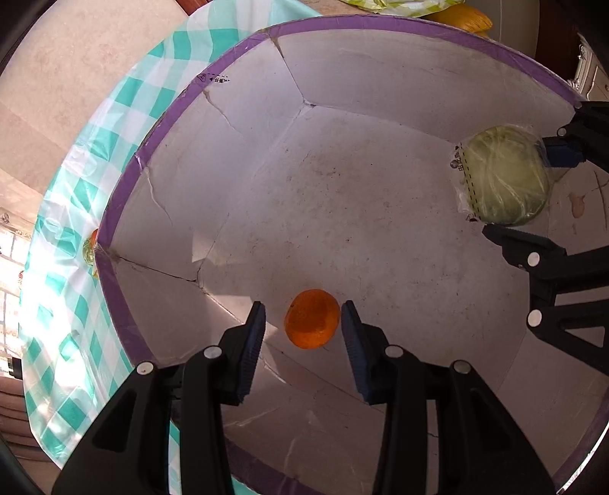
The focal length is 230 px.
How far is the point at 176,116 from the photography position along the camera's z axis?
0.145m

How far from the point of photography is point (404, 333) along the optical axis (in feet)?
0.485

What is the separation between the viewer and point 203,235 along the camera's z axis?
0.691 feet

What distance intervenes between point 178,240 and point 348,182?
15.9cm

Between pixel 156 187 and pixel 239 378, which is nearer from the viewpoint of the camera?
pixel 239 378

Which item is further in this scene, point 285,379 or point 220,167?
point 220,167

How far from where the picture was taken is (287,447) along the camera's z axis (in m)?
0.076

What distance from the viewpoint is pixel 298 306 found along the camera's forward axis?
5.48 inches

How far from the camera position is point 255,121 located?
8.04 inches

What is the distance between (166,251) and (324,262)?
13.5cm

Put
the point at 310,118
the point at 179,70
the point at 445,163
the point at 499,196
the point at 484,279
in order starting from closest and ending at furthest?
the point at 499,196 < the point at 484,279 < the point at 445,163 < the point at 310,118 < the point at 179,70

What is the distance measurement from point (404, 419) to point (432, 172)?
191 millimetres

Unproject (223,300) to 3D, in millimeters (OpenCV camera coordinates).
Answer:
(-73, 45, 202)

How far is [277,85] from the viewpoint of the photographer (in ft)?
0.644

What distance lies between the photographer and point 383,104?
186mm

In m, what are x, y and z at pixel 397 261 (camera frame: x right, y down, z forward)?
(0.070, 0.008, 0.165)

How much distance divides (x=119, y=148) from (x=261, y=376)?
1.481ft
